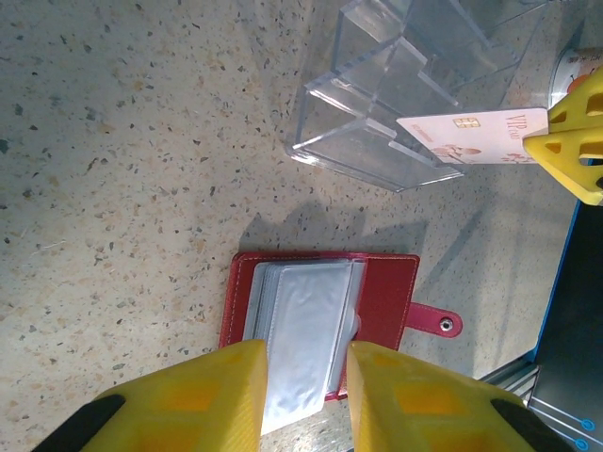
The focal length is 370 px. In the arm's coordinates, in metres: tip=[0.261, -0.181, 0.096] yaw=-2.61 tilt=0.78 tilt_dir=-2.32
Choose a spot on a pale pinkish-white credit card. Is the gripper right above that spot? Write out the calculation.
Pale pinkish-white credit card: at (480, 137)
Spot straight below the gripper: (167, 266)
Gap right in the image ≈ 0.125 m
Gap up in the image ≈ 0.052 m
Image right, in the arm's axes = (cos(yaw), sin(yaw)) = (cos(-2.61), sin(-2.61)) = (-0.862, -0.507)
Image up, in the arm's axes = (-sin(yaw), cos(yaw)) = (0.507, -0.862)
Move = gap right × image right + gap up × image up = 0.125 × (-0.862, -0.507) + 0.052 × (0.507, -0.862) = (-0.081, -0.108) m
Goal = tip + move = (0.261, -0.181) + (-0.081, -0.108) = (0.180, -0.289) m
Length of the move = √((-0.081)² + (-0.108)²) = 0.135 m
Lined up (within 0.02 m)? 0.135 ≥ 0.02, so no
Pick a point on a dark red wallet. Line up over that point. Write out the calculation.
Dark red wallet: at (386, 310)
Spot straight below the gripper: (167, 266)
Gap right in the image ≈ 0.147 m
Gap up in the image ≈ -0.071 m
Image right, in the arm's axes = (cos(yaw), sin(yaw)) = (cos(-2.61), sin(-2.61)) = (-0.862, -0.507)
Image up, in the arm's axes = (-sin(yaw), cos(yaw)) = (0.507, -0.862)
Move = gap right × image right + gap up × image up = 0.147 × (-0.862, -0.507) + (-0.071) × (0.507, -0.862) = (-0.163, -0.013) m
Goal = tip + move = (0.261, -0.181) + (-0.163, -0.013) = (0.098, -0.194) m
Length of the move = √((-0.163)² + (-0.013)²) = 0.164 m
Already lined up (within 0.02 m)? 0.164 ≥ 0.02, so no
